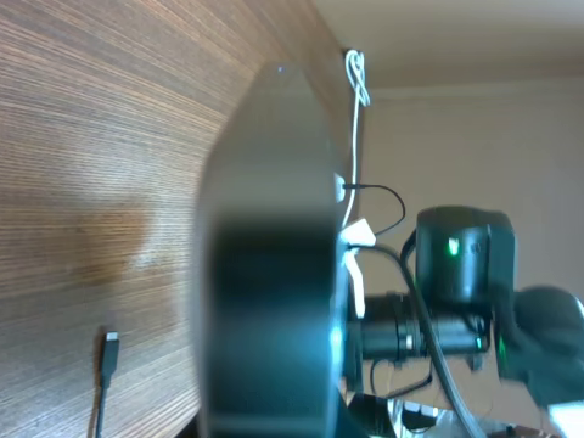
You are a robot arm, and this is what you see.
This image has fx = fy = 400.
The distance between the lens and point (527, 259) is 0.87 metres.
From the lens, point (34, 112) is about 0.22 metres away.
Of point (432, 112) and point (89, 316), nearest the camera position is point (89, 316).
